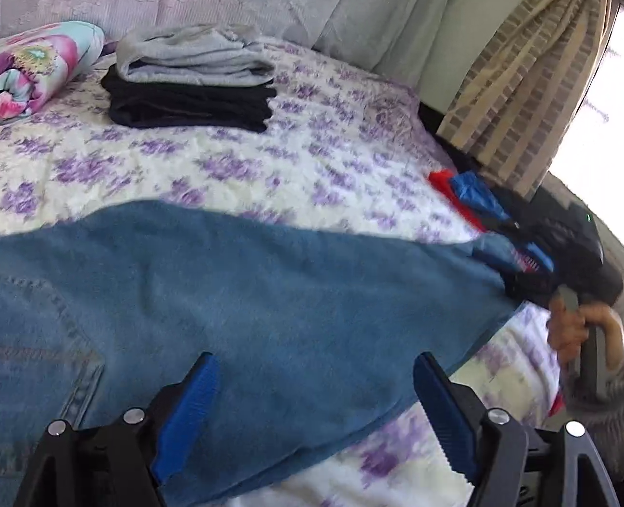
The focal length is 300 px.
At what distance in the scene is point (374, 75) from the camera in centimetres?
84.1

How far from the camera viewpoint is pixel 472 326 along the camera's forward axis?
0.225 metres

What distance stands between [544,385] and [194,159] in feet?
1.546

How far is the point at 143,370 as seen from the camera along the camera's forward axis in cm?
10.6

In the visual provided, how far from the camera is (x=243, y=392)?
11.9 cm

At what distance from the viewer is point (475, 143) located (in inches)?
29.23

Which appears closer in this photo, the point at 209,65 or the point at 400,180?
the point at 209,65

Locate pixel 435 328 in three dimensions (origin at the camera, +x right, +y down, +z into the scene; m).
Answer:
(0.092, 0.055, 0.202)

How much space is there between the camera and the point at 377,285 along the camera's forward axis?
8.67 inches

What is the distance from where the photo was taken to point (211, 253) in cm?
16.5

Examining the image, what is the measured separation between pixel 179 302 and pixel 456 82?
3.665 feet

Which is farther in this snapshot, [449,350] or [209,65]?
[209,65]

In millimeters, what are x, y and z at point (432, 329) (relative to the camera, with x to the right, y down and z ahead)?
(89, 55, 200)

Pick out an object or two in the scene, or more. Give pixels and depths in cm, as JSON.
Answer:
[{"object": "bed", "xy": [272, 165], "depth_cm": 34.3}, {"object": "jeans", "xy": [234, 300], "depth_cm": 15.5}]

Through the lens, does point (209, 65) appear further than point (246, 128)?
No

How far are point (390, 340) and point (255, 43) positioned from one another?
46.8 cm

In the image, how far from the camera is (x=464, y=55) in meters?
0.782

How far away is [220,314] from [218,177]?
186mm
